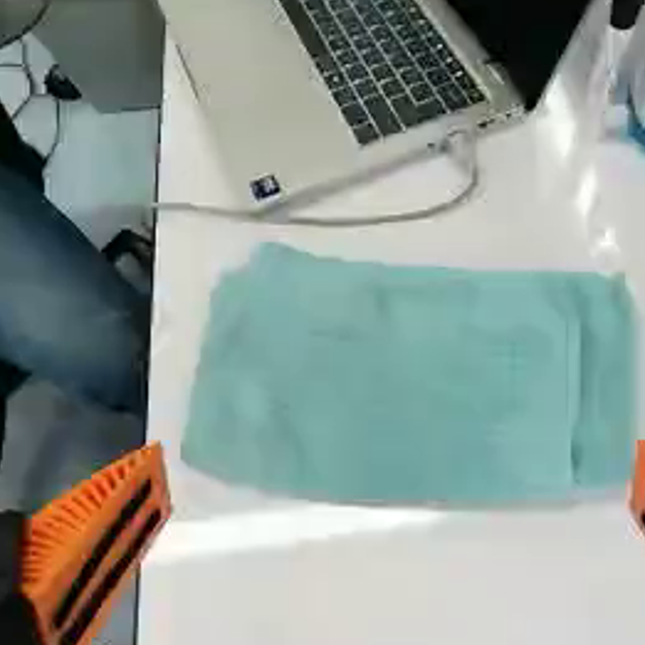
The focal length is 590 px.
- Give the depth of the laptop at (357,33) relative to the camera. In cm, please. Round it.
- 47 centimetres.
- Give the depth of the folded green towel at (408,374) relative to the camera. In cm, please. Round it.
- 33 centimetres.
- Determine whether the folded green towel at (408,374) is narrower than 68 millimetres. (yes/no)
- No.
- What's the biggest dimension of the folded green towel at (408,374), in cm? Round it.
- 24 centimetres.
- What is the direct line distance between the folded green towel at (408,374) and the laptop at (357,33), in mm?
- 300 millimetres.
